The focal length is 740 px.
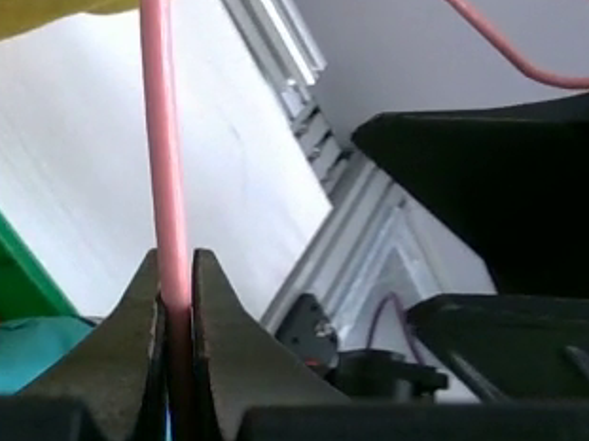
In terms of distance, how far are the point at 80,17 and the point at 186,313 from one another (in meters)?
0.44

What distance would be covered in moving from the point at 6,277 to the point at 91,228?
0.11 m

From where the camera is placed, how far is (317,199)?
0.73 metres

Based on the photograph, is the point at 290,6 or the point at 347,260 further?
the point at 347,260

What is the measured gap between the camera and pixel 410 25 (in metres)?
0.69

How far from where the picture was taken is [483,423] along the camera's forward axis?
36 mm

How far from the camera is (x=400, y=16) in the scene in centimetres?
68.5

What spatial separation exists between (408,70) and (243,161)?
0.650 feet

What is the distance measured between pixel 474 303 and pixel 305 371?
9.5 cm

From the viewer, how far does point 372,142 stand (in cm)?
23.0

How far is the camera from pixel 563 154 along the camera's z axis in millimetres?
245

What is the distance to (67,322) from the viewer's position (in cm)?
37.7

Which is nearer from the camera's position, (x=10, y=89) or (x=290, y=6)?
(x=10, y=89)

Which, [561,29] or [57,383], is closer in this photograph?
[57,383]

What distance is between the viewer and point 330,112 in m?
0.80

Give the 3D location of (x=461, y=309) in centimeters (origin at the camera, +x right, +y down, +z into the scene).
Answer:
(3.7, 1.9, 17.4)

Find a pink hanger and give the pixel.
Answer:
(161, 93)

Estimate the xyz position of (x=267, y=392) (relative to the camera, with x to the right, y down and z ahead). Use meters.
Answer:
(-0.003, 0.018, 0.080)
